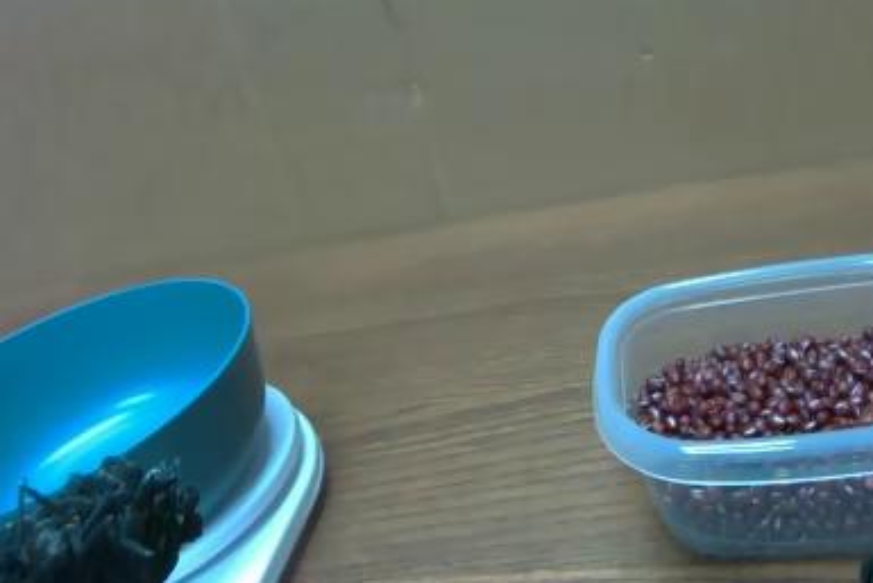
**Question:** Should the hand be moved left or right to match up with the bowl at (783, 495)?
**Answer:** Right.

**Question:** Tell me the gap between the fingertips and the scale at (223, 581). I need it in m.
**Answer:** 0.270 m.

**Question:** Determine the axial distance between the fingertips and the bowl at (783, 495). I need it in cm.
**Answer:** 12.1 cm.

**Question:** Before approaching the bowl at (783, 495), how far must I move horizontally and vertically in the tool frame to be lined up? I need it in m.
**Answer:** Right by 0.083 m, down by 0.113 m.

